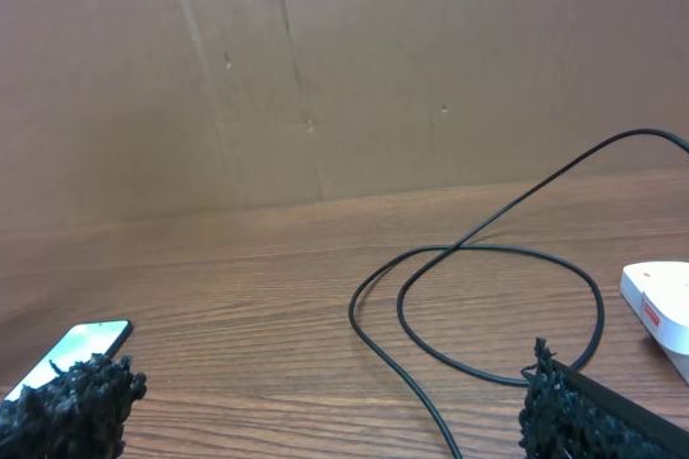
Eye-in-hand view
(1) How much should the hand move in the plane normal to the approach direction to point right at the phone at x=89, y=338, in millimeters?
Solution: Move the gripper 255 millimeters to the left and 213 millimeters down.
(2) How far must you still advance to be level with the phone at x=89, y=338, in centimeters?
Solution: About 26.9 centimeters, forward only.
